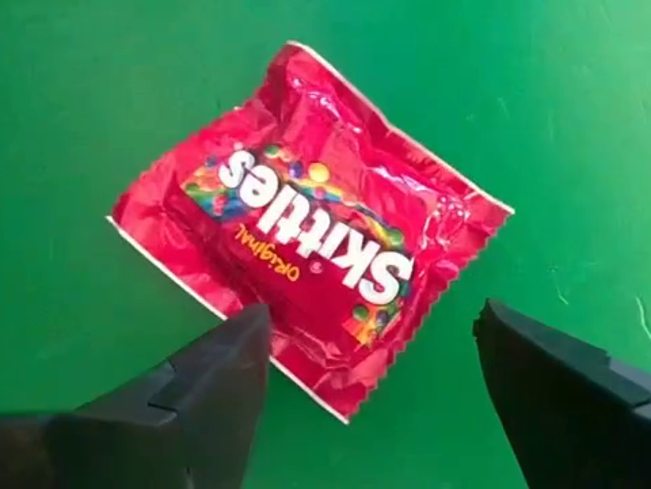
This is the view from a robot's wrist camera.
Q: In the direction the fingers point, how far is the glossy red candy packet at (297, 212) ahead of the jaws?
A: About 1.4 cm, forward only.
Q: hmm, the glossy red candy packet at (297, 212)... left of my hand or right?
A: Hmm, left.
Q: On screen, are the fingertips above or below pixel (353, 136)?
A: In the 2D image, the fingertips are below pixel (353, 136).
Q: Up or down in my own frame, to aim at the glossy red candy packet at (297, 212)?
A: Shift up, then it points at the glossy red candy packet at (297, 212).
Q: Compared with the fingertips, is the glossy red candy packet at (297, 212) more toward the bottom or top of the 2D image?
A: The glossy red candy packet at (297, 212) is closer to the top edge than the fingertips.
